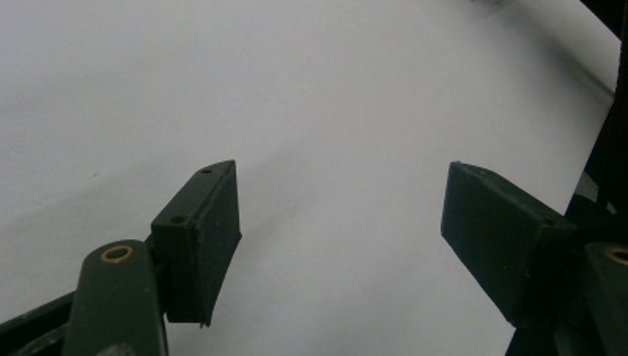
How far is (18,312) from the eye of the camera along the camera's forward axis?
108mm

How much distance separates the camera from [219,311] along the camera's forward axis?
0.132 metres

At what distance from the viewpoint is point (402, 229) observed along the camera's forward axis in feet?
0.606

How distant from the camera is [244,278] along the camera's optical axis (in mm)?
141

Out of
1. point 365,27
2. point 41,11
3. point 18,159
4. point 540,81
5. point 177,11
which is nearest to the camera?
point 18,159

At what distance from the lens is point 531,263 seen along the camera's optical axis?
0.074m

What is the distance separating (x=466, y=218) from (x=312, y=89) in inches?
5.04

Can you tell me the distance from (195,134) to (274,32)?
0.290 feet

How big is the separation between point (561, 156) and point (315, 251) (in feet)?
0.787

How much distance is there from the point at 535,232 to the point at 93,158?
0.498 ft

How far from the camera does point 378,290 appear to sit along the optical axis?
164mm

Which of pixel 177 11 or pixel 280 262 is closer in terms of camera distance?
pixel 280 262

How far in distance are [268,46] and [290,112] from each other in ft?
0.149

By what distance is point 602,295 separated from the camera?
6.0 cm

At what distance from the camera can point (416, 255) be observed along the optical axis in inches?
7.13

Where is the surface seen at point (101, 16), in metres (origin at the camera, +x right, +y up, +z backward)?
(-0.104, 0.079, -0.164)

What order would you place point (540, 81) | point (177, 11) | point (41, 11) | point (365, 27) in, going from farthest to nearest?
1. point (540, 81)
2. point (365, 27)
3. point (177, 11)
4. point (41, 11)

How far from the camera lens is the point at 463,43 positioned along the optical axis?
0.956 feet

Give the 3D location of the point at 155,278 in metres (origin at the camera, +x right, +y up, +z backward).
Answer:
(-0.029, -0.018, -0.062)

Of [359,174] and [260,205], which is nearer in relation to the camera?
[260,205]

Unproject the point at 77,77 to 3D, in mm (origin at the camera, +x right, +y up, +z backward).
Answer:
(-104, 44, -147)

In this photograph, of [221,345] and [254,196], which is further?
[254,196]
